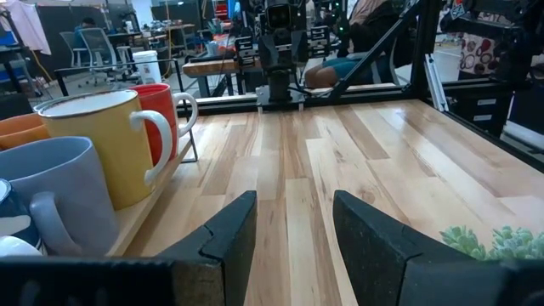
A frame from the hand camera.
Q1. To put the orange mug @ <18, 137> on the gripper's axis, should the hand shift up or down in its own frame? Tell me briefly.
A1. It's down.

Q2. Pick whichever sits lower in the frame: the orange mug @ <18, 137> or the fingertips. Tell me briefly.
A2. In the frame, the fingertips appear lower than the orange mug @ <18, 137>.

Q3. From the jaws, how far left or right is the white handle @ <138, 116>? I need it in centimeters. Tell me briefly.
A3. Close to 15.1 centimetres to the left.

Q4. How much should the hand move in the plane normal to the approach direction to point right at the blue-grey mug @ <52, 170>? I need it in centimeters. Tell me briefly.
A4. Move 17.1 centimetres to the left and 2.2 centimetres down.

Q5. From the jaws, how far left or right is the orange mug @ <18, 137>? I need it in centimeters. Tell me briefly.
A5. Close to 27.8 centimetres to the left.

